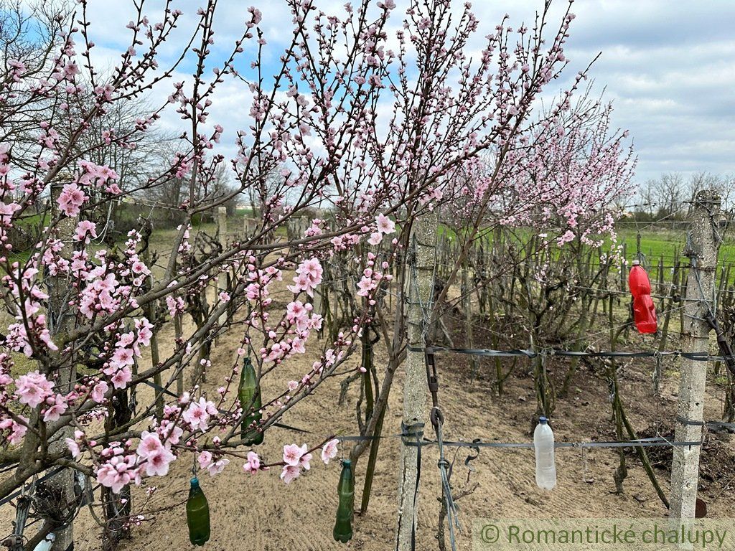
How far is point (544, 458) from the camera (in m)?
2.094
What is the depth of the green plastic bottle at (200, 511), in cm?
249.8
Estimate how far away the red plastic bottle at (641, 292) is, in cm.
236.5
